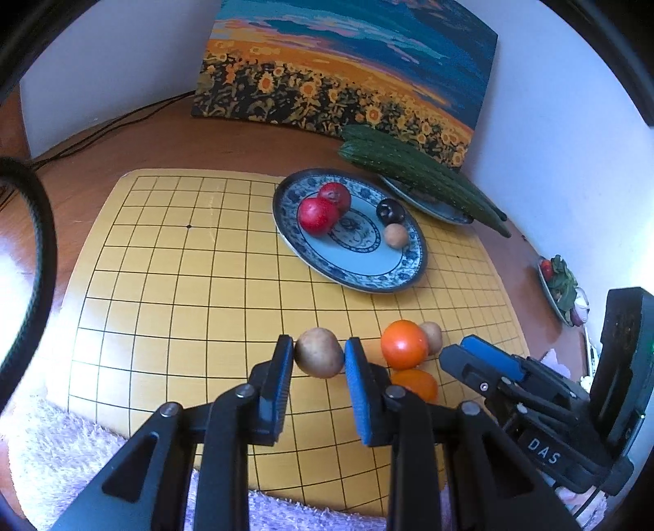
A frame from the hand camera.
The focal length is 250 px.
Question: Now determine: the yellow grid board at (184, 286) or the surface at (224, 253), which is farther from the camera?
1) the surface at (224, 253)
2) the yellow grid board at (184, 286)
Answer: 1) the surface at (224, 253)

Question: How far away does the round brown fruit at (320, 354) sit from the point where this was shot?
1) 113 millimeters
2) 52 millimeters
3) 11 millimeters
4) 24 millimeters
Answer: 1) 113 millimeters

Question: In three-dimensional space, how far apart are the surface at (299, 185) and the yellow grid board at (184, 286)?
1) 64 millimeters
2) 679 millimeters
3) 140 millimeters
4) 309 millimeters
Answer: 3) 140 millimeters

